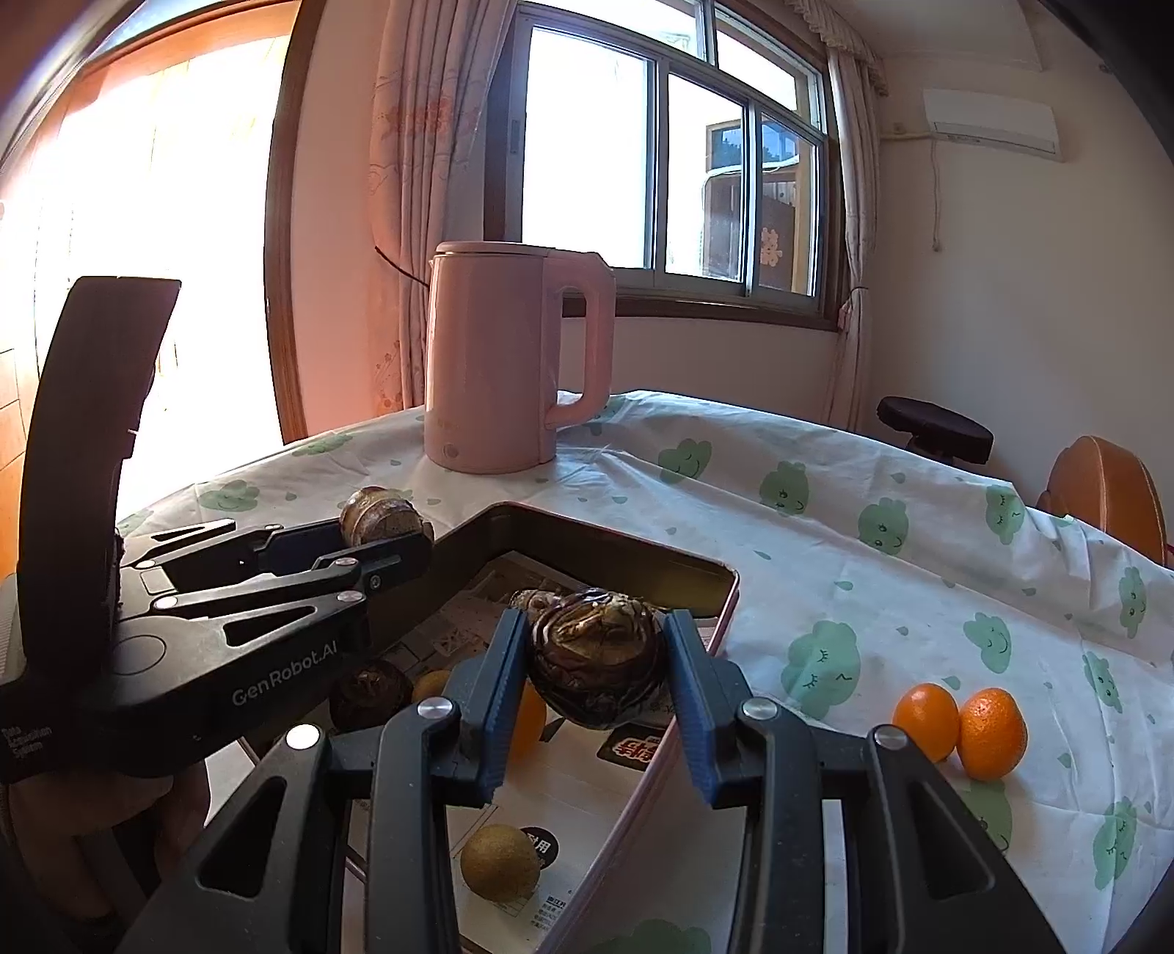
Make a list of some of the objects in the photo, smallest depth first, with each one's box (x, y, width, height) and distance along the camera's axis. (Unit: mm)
yellow-brown round fruit: [460, 824, 81, 79]; 103 mm
orange fruit: [892, 683, 67, 79]; 143 mm
orange fruit: [508, 680, 39, 81]; 157 mm
yellow-brown round fruit: [411, 669, 40, 35]; 166 mm
rectangular metal tray: [246, 503, 492, 252]; 236 mm
pink electric kettle: [424, 241, 191, 233]; 360 mm
black stool: [877, 396, 116, 69]; 1458 mm

